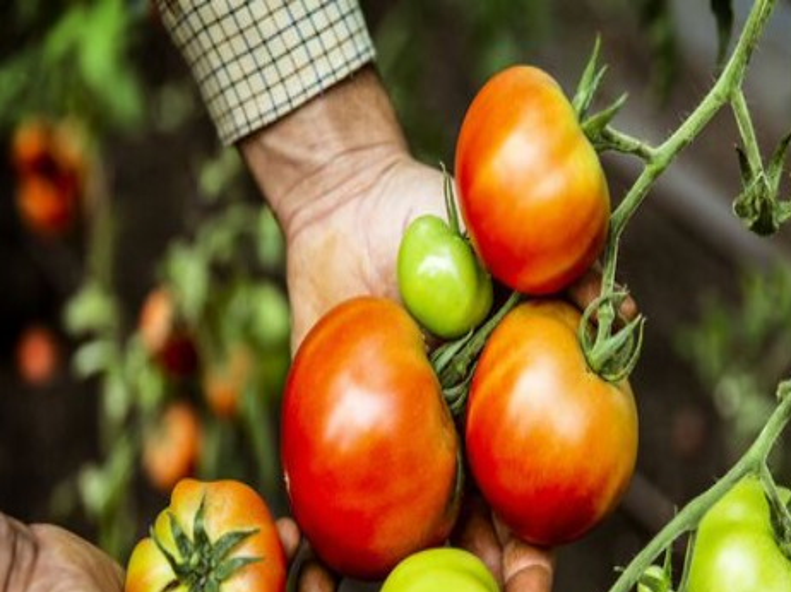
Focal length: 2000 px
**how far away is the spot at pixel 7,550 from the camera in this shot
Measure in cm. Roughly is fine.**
about 62cm

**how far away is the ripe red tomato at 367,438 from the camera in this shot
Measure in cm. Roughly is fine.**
about 62cm

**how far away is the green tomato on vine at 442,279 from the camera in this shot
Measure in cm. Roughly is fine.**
about 64cm

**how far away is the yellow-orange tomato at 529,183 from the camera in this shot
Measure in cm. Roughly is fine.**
about 61cm

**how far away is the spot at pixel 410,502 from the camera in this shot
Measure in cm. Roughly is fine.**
about 63cm

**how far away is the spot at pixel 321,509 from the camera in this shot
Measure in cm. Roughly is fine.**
about 64cm

